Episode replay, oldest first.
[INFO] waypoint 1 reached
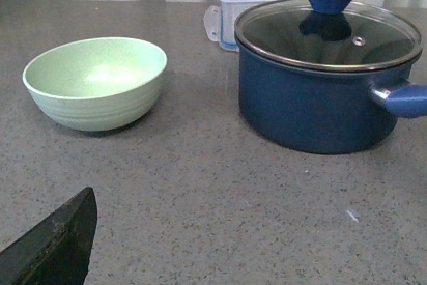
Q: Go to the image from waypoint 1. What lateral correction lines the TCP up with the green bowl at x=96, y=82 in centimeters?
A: 14.7 cm to the left
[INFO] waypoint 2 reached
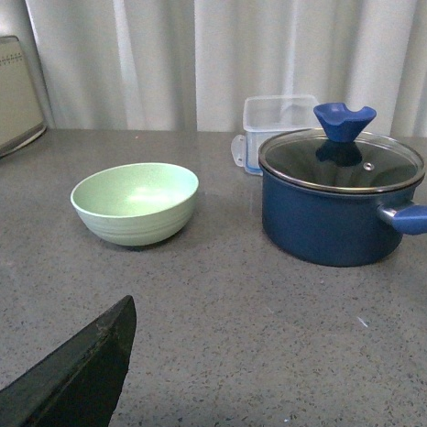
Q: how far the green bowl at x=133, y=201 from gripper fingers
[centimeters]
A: Roughly 37.9 cm
